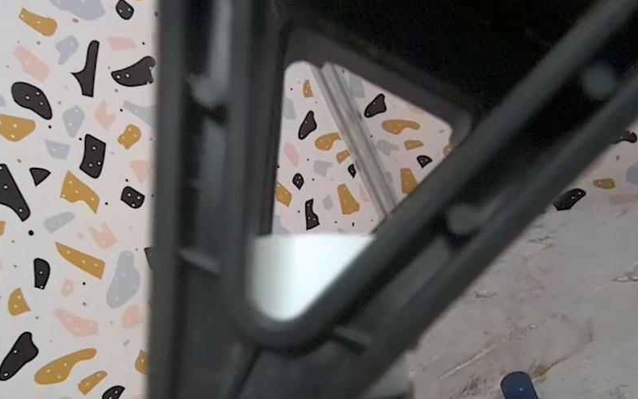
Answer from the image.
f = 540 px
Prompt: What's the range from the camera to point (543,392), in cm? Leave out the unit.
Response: 43.3

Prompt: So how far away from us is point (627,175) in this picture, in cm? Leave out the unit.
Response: 68.7

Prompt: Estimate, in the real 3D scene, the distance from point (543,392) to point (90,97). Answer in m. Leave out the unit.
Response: 0.564

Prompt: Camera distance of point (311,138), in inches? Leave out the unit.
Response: 34.0

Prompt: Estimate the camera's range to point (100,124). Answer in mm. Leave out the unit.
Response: 658

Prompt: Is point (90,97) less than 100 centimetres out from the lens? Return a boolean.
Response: true

